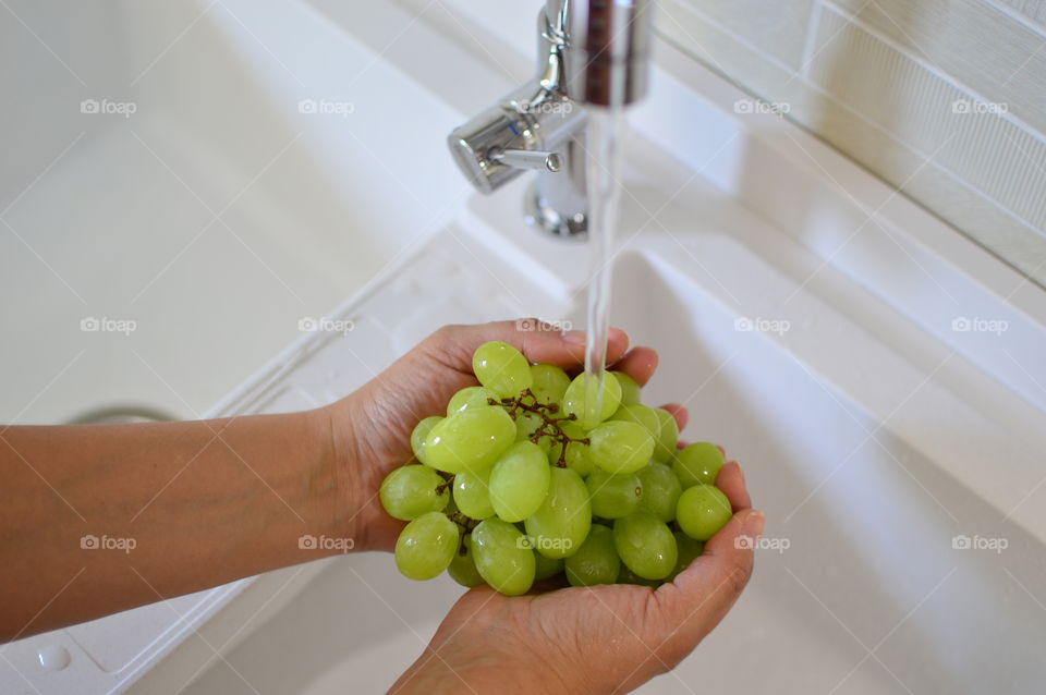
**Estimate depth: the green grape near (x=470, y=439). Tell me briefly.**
18.4 in, roughly.

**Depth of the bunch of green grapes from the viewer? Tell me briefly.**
About 18.7 in from the camera.

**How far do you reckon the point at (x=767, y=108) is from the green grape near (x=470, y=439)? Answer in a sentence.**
It's about 7.9 in.

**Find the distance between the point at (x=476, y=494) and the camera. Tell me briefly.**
18.8 in from the camera.

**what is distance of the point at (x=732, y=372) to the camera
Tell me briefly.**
Looks like 23.0 in.

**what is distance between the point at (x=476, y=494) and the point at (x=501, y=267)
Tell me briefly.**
Close to 5.7 in.

